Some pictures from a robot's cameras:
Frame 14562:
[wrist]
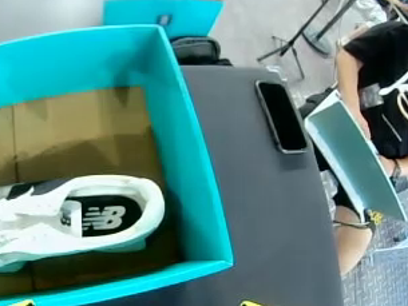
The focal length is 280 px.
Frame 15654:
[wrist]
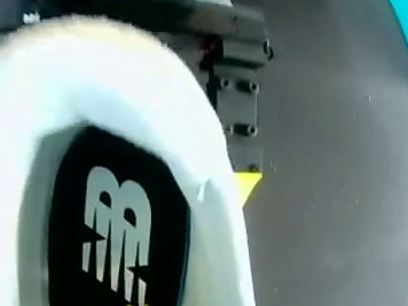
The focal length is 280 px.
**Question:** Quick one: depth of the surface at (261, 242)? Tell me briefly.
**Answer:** I'd say 16.0 cm.

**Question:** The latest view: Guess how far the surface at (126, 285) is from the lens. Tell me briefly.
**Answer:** I'd estimate 10.3 cm.

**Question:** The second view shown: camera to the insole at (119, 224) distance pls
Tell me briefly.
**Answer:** Around 10.6 cm.

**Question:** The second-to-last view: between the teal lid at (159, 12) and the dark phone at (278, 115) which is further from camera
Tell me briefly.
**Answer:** The teal lid, I'd say.

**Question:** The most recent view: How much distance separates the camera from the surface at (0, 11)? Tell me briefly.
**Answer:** About 14.3 cm from the camera.

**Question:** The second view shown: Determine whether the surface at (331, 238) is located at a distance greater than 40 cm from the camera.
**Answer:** no

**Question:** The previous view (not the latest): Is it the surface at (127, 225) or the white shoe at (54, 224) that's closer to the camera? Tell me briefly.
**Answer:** Looks like the white shoe at (54, 224).

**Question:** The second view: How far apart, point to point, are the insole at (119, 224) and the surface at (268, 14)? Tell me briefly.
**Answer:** Around 17.5 cm.

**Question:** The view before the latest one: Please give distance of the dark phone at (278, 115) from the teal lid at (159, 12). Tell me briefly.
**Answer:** Close to 61.7 cm.

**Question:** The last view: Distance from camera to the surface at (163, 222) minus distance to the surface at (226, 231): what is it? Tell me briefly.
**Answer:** 4.3 cm.

